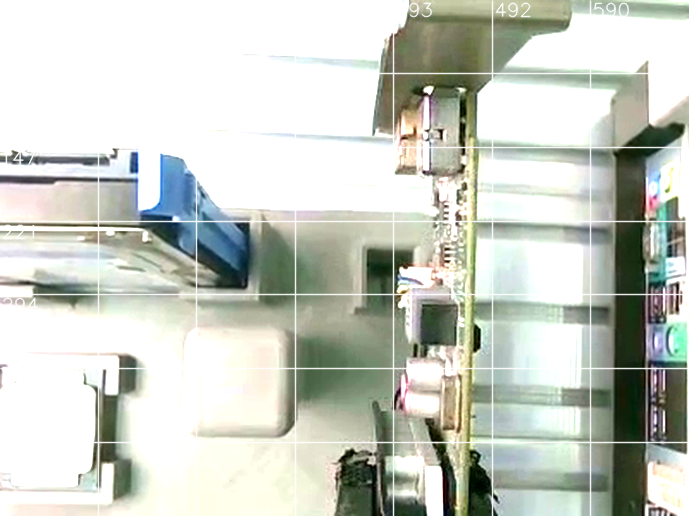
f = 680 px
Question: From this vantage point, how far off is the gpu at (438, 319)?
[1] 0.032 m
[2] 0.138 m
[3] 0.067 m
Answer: 2

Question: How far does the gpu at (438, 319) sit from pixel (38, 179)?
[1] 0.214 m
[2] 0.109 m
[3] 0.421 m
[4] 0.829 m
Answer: 2

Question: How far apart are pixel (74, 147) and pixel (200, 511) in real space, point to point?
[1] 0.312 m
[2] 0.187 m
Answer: 2

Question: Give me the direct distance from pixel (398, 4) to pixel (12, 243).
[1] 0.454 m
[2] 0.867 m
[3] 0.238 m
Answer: 3

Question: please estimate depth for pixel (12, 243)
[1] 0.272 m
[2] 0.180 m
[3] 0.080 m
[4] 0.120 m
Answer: 2

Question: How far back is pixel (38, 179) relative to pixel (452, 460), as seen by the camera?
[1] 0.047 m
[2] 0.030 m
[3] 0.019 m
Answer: 1

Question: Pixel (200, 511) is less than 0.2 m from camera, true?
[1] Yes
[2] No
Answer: 2

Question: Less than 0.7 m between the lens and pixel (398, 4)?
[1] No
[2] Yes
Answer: 2

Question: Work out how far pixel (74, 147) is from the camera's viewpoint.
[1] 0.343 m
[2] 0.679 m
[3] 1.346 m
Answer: 1

